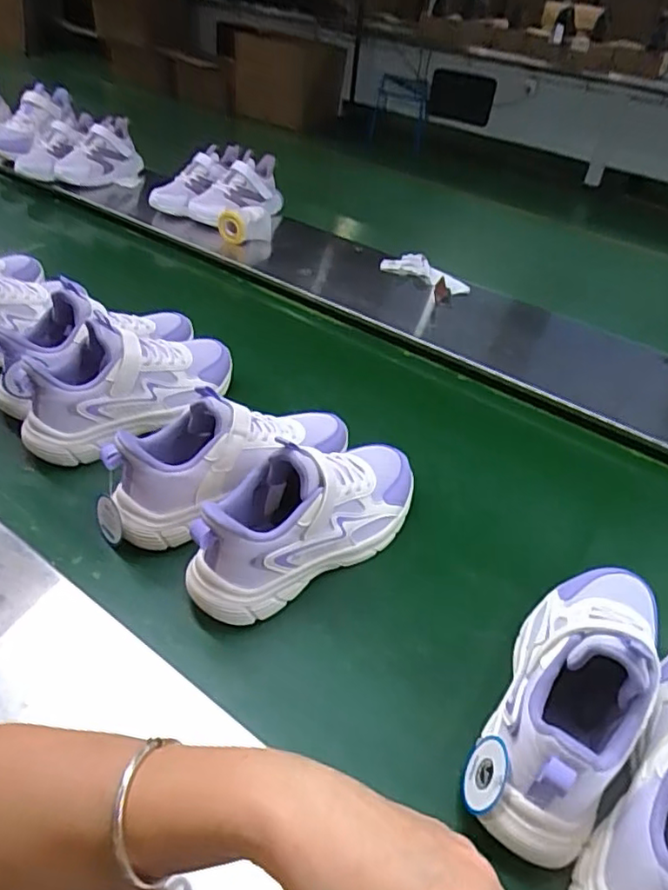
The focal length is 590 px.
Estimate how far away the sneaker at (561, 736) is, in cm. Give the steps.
Edges: (626, 571), (514, 854)
Physical size across the line of sight ≈ 22.4 cm
Apparent size = √((626 - 514)² + (854 - 571)²) = 304 px
Distance from the camera = focal length · physical size / apparent size = 590 · 22.4 / 304 = 43.5 cm
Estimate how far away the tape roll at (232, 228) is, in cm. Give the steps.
Edges: (232, 210), (232, 245)
Physical size across the line of sight ≈ 6.3 cm
Apparent size = 245 - 210 = 35 px
Distance from the camera = focal length · physical size / apparent size = 590 · 6.3 / 35 = 106.2 cm
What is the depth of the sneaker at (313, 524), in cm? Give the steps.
Edges: (184, 585), (405, 454)
Physical size across the line of sight ≈ 23.5 cm
Apparent size = √((405 - 184)² + (585 - 454)²) = 257 px
Distance from the camera = focal length · physical size / apparent size = 590 · 23.5 / 257 = 53.9 cm
